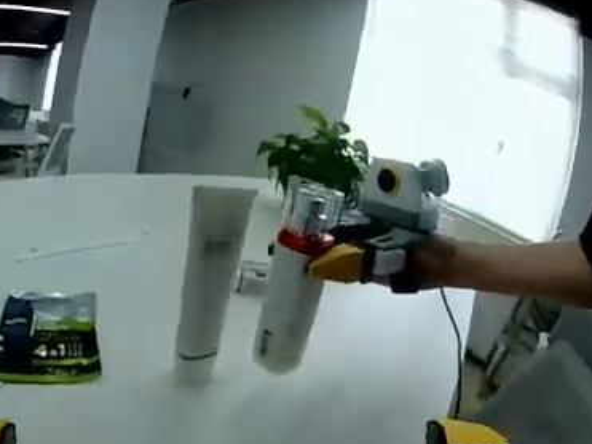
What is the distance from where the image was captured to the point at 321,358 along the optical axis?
0.386 meters

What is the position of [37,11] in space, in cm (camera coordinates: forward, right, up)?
(343.5, -373.9, 365.6)

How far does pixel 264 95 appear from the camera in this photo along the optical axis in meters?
2.923

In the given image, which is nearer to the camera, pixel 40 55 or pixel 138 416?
pixel 138 416

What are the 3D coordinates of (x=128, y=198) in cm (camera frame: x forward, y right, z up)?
(82.0, -43.9, 7.2)

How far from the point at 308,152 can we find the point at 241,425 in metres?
0.902

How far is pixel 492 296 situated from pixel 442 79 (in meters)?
1.580

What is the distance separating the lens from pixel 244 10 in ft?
9.682

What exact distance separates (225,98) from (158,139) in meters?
1.040

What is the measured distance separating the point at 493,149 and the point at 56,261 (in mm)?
2527

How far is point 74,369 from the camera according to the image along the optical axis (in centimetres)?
23.7

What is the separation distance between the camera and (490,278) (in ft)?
1.124

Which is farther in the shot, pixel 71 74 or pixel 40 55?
pixel 40 55

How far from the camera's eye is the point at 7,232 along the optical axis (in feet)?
1.452

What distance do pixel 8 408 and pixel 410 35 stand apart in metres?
2.933

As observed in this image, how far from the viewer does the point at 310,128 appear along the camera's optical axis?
2753mm

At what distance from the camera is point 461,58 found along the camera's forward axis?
2.116 m

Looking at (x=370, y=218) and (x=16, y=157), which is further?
(x=16, y=157)

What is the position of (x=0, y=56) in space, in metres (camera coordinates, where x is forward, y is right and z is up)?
(3.877, -5.048, 3.425)

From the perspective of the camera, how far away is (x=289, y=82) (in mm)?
2801

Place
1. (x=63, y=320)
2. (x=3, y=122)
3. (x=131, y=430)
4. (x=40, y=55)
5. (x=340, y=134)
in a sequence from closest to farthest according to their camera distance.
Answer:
1. (x=131, y=430)
2. (x=63, y=320)
3. (x=340, y=134)
4. (x=3, y=122)
5. (x=40, y=55)

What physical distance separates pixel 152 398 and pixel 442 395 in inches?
14.09

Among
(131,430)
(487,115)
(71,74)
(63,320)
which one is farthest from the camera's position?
(71,74)
